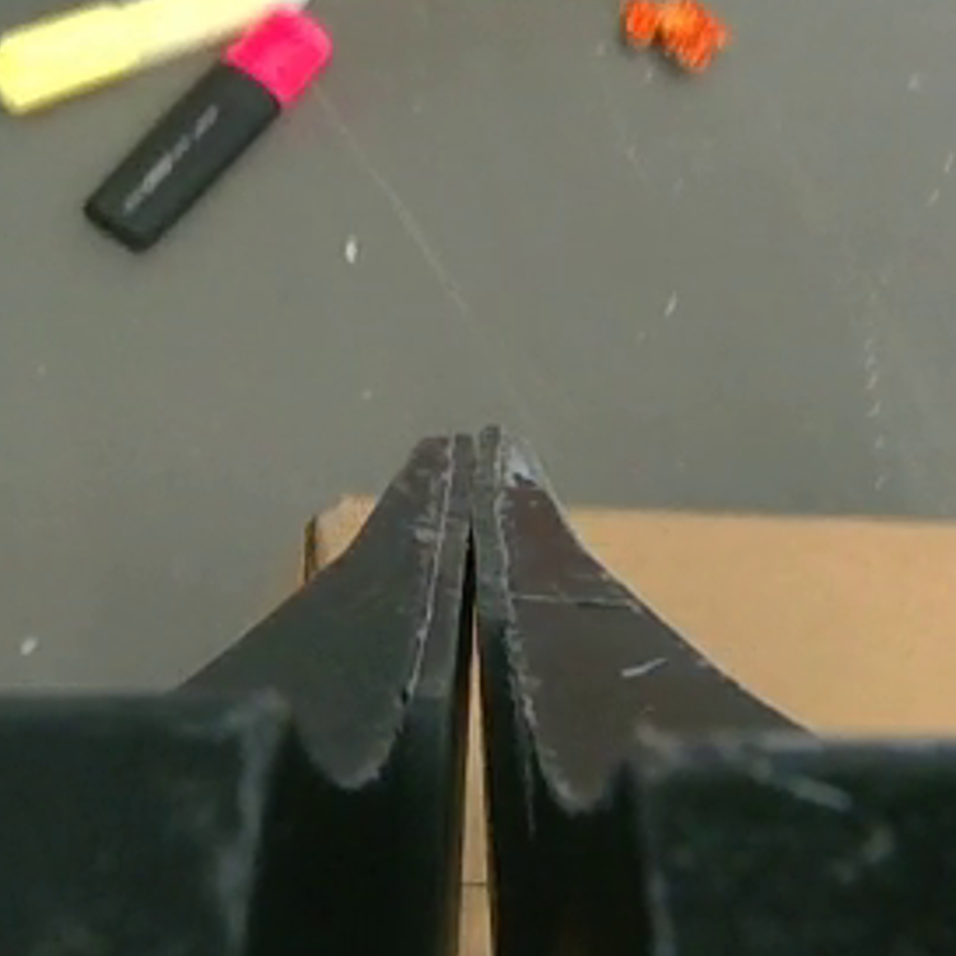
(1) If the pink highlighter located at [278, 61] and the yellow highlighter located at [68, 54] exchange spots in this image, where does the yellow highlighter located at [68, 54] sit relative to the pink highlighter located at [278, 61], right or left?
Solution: right
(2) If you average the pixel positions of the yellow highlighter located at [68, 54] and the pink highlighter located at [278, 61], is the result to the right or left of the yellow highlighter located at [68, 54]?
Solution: right
